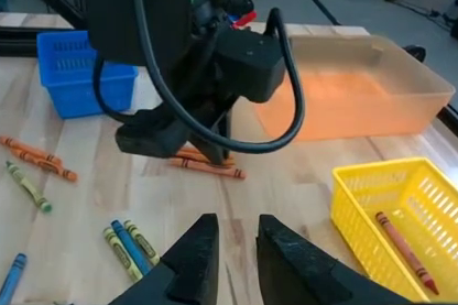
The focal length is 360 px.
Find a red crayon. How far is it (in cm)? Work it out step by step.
Location: (402, 242)
Endpoints: (378, 212), (437, 294)
Size in the image = √((437 − 378)² + (294 − 212)²) = 101 px
Actual size ≈ 9.1 cm
Depth = focal length × actual size ÷ size in the image = 360 × 9.1 ÷ 101 = 32.4 cm
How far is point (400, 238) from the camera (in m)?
0.35
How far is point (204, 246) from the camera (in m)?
0.08
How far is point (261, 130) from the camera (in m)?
0.47
